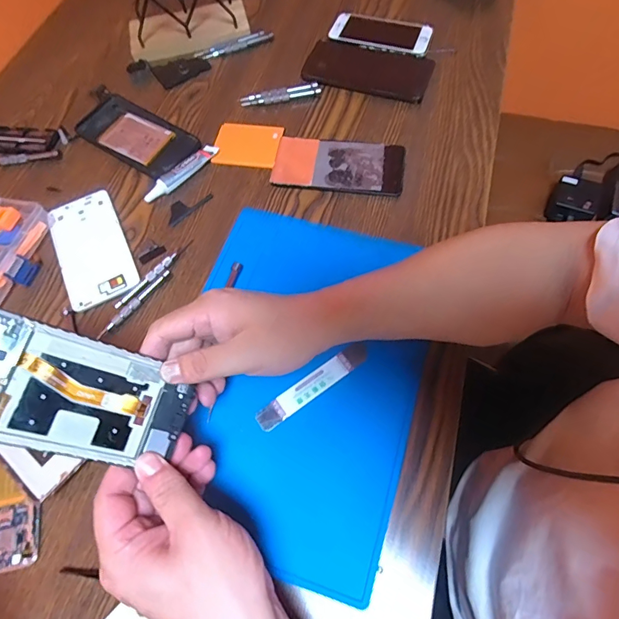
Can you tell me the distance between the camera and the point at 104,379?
269mm

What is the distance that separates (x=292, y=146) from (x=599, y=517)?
1.539ft

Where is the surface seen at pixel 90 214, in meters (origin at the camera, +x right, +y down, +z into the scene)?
(-0.252, -0.108, 0.474)

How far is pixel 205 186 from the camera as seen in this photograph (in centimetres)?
48.7

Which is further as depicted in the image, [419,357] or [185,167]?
[185,167]

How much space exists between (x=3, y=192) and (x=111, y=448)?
0.409m

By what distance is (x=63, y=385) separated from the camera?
0.256 m

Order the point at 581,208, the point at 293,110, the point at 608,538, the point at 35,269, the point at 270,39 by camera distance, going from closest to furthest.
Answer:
the point at 608,538
the point at 35,269
the point at 293,110
the point at 270,39
the point at 581,208

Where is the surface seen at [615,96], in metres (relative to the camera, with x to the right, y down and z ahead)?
(0.673, -0.468, 0.894)

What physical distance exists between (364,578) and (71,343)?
269 mm

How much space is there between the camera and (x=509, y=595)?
34.5 cm

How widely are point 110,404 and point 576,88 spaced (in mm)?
1133

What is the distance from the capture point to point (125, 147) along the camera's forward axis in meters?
0.510

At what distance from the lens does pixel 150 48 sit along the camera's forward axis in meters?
0.586

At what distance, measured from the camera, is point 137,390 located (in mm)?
278

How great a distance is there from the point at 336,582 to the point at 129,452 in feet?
0.594

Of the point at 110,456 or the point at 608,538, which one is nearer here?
the point at 110,456

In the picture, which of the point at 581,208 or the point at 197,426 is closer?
the point at 197,426

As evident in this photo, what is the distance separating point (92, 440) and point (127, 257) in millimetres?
238

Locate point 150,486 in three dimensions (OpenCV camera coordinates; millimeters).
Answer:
(-102, 113, 262)

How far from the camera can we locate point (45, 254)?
462 millimetres

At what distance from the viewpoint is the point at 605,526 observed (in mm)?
312

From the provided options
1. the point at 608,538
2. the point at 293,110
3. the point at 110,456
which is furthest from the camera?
the point at 293,110
